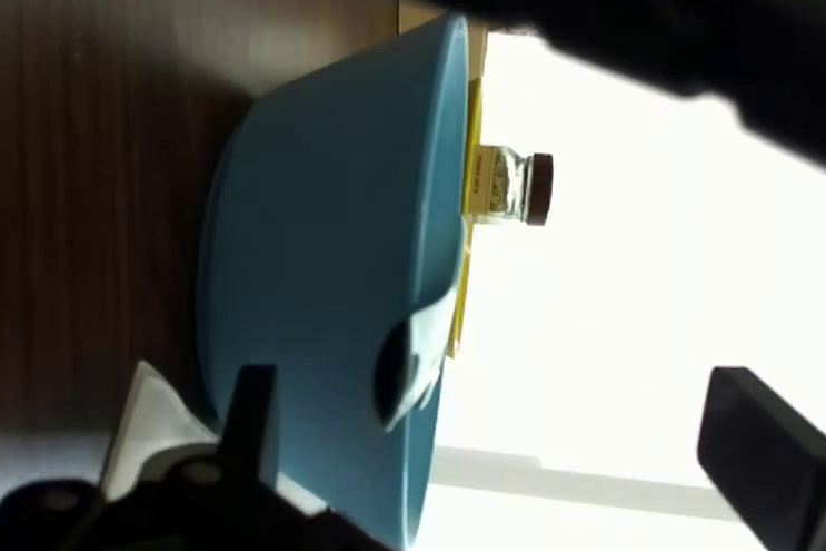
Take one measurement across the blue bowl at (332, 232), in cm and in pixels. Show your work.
Physical span ~ 12.2 cm
Edges: (297, 481), (360, 52)
Span in pixels = sqrt((360 - 297)**2 + (481 - 52)**2) = 434 px
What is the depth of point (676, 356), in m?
1.110
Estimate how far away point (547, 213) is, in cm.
47.7
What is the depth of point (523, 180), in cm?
47.3
